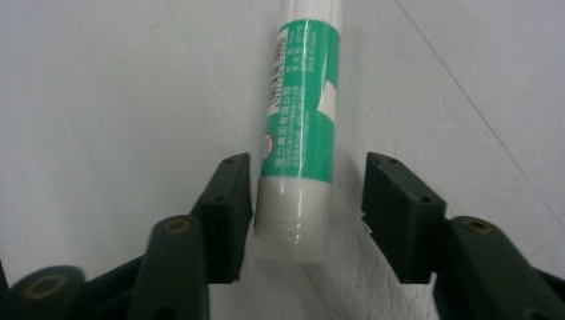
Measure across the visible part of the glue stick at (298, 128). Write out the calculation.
Actual size: about 2.4 cm
Endpoints: (267, 126), (334, 132)
Size in pixels = sqrt((334 - 267)^2 + (132 - 126)^2) = 67 px
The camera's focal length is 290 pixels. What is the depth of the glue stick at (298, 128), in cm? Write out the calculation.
Distance = focal length * actual size / size in pixels = 290 * 2.4 / 67 = 10.4 cm
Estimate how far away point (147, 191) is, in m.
0.119
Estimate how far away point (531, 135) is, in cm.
11.5
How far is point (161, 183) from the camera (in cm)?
12.0
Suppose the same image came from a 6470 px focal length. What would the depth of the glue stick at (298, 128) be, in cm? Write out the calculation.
Distance = focal length * actual size / size in pixels = 6470 * 2.4 / 67 = 231.8 cm
